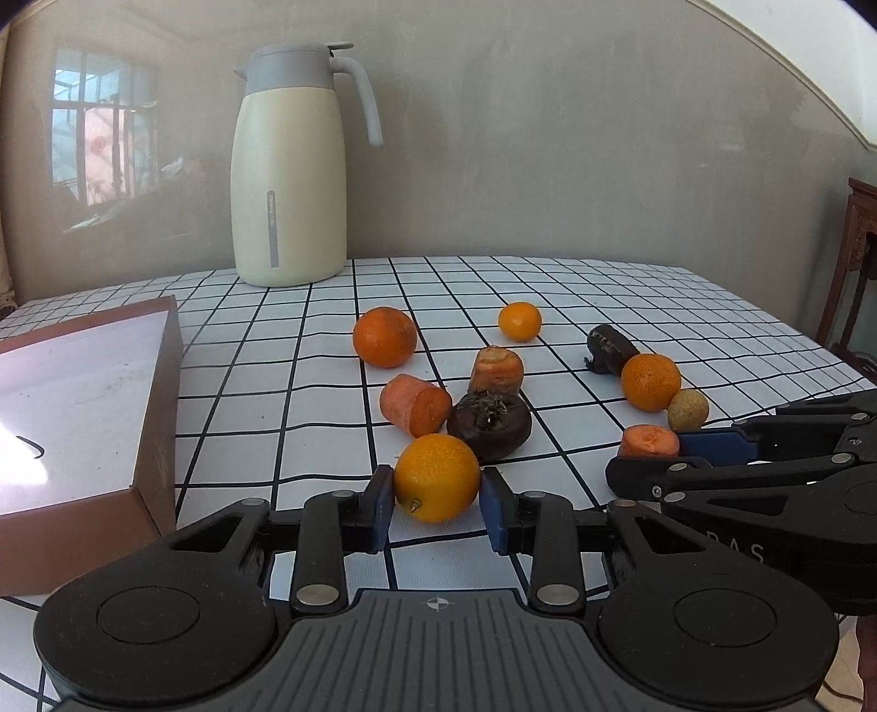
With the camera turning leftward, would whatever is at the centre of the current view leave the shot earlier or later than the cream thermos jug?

Earlier

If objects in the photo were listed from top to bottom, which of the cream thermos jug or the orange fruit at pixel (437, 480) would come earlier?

The cream thermos jug

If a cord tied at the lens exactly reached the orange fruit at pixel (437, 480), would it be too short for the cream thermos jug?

Yes

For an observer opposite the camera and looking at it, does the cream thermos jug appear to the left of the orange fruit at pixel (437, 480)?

No

